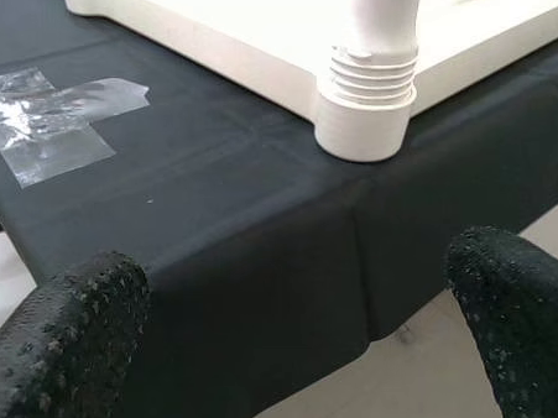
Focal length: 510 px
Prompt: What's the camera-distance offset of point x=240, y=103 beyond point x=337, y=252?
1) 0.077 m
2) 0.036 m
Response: 1

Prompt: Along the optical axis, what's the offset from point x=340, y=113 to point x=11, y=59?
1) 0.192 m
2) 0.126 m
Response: 2

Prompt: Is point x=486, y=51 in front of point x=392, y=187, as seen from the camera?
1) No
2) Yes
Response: 1

